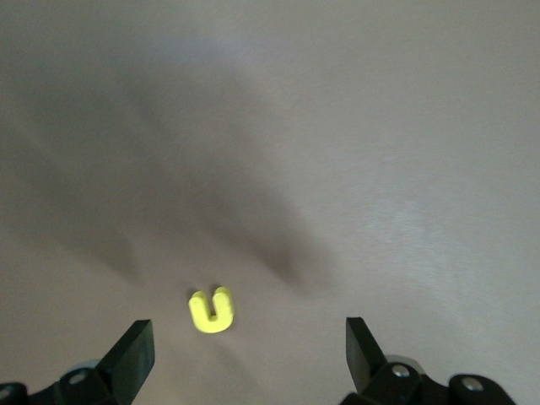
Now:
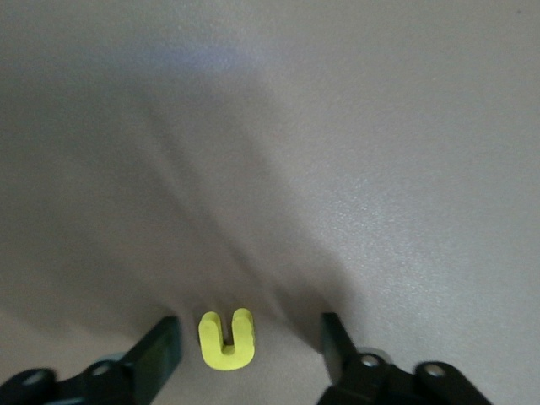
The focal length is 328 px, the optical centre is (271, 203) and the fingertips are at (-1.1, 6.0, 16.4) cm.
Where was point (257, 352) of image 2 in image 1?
[236, 317]
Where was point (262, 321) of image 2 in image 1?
[243, 291]
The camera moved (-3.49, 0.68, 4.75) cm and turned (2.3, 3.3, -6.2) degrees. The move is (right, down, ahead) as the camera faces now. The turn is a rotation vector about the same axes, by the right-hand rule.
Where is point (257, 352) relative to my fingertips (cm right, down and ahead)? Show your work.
In image 1: (236, 317)
Lens distortion: small
With the camera's turn undone = (236, 317) rotated by (-2.3, -3.3, 6.2) degrees = (203, 327)
Disparity in x = 203 − 257 = -54 px
Pixels from centre = 203 − 271 = -68 px
Depth = (focal length × move right − pixels from centre × move ahead) ÷ disparity = (328 × (-3.49) − (-68) × 4.75) ÷ (-54) = (-1144.72 − (-323)) ÷ (-54) = -821.72 ÷ (-54) = 15.2 cm
Right of the camera = (x − centre x) × depth ÷ focal length = (257 − 271) × 15.2 ÷ 328 = -0.6 cm
Down from the camera = (y − centre y) × depth ÷ focal length = (352 − 203) × 15.2 ÷ 328 = 6.9 cm
From the fingertips = (right, down, depth) − fingertips = (-0.6, 6.9, 15.2) − (-1.1, 6.0, 16.4) = (0.5, 0.9, -1.2) cm
Between the fingers? yes
